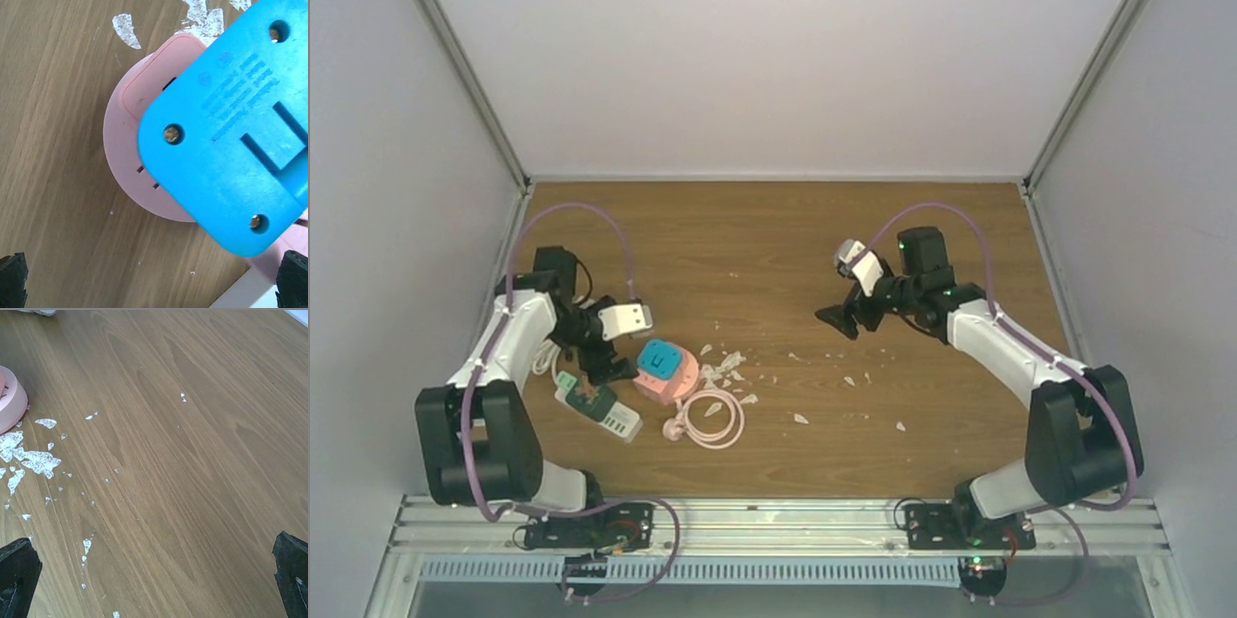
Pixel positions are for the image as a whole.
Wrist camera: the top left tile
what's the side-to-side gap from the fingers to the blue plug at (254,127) right: 2.9 centimetres
